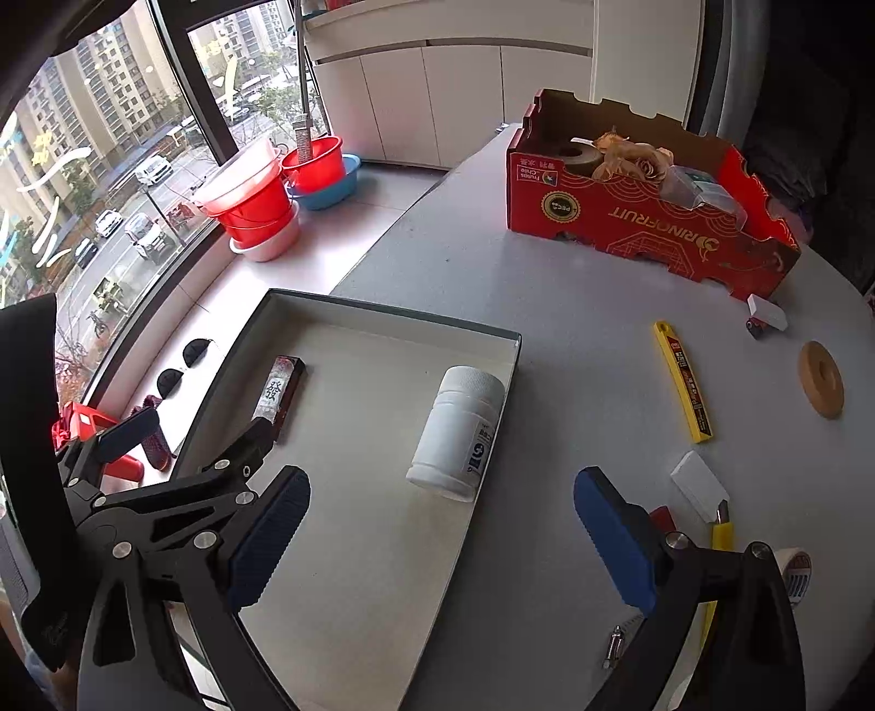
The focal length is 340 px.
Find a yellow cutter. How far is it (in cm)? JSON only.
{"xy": [688, 388], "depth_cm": 19.8}
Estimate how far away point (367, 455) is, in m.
0.21
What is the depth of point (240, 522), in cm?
7.4
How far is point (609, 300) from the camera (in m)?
0.25
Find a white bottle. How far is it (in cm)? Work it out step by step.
Position in the image: (454, 445)
Endpoints: (437, 493), (483, 371)
Size in the image = sqrt((483 - 437)^2 + (493 - 371)^2) = 130 px
Actual size ≈ 7.1 cm
Depth = focal length * actual size / size in the image = 340 * 7.1 / 130 = 18.6 cm
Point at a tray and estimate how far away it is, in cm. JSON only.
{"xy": [342, 621], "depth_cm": 16.1}
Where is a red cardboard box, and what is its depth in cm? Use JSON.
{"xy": [621, 215], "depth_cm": 23.3}
